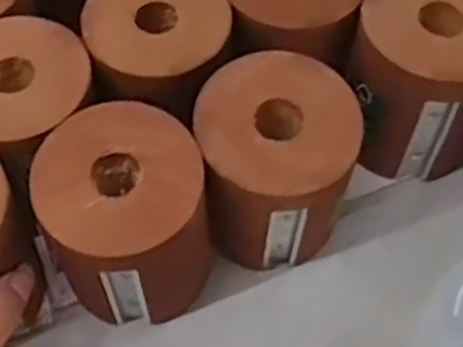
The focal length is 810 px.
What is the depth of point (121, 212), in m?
0.368
